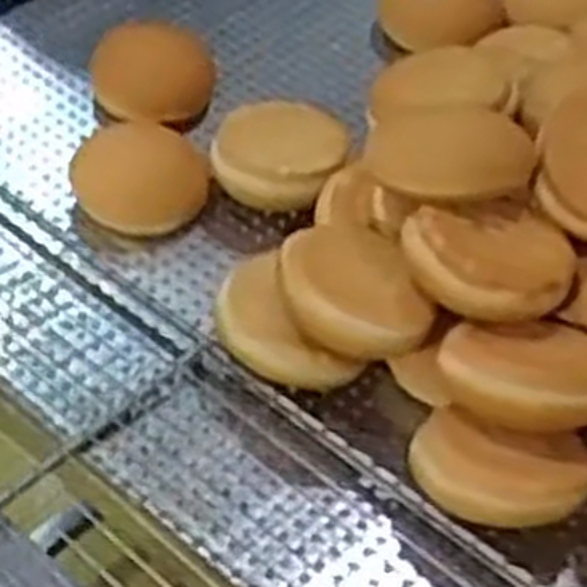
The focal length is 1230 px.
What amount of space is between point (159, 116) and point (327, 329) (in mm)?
332

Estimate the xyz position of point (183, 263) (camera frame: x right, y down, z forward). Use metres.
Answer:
(-0.077, -0.021, 0.867)

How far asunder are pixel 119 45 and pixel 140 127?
0.324 feet

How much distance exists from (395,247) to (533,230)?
0.270ft

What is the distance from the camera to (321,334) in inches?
28.58

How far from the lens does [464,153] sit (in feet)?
2.439

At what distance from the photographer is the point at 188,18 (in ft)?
3.346

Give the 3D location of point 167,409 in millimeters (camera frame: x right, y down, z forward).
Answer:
(-77, 71, 751)

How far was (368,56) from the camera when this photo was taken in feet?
3.408

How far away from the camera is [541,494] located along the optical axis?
0.661 metres

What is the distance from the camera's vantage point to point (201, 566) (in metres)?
0.670

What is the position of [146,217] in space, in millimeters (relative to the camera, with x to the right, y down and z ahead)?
(-106, -55, 889)

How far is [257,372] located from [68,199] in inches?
9.17

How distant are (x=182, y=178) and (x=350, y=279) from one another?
0.770 feet

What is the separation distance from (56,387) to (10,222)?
171 millimetres

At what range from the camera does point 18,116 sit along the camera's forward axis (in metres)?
0.974

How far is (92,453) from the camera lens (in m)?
0.719

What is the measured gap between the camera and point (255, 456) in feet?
2.401
